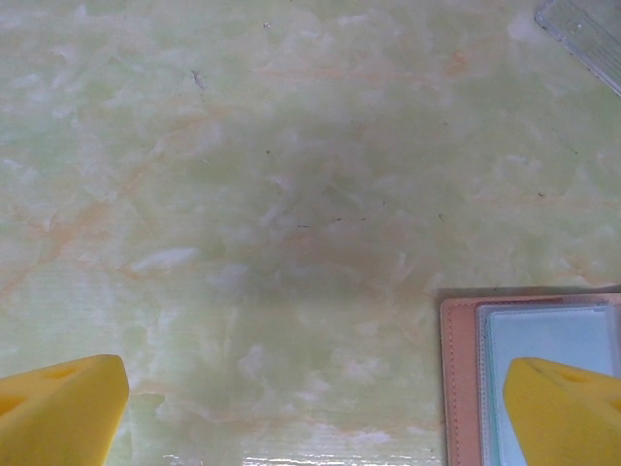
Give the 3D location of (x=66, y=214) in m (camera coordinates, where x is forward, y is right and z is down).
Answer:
(0.177, -0.114, -0.009)

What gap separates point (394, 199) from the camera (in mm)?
186

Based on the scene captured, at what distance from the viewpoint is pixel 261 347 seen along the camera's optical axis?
17.4 centimetres

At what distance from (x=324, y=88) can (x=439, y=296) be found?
11.7 centimetres

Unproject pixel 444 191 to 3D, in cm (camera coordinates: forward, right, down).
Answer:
(18.8, 6.6, -2.0)

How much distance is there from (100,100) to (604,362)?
0.267 meters

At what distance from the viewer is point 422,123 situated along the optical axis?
0.630 ft

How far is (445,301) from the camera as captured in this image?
0.181 meters

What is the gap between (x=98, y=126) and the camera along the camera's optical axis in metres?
0.183

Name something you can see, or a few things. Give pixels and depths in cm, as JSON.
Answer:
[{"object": "card holder", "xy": [456, 388], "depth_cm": 17.6}]

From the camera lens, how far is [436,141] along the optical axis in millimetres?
191

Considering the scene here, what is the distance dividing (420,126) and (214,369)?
15.3 cm

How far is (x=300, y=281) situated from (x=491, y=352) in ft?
0.307

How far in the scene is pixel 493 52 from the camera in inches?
7.83

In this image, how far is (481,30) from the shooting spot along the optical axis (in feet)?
0.657
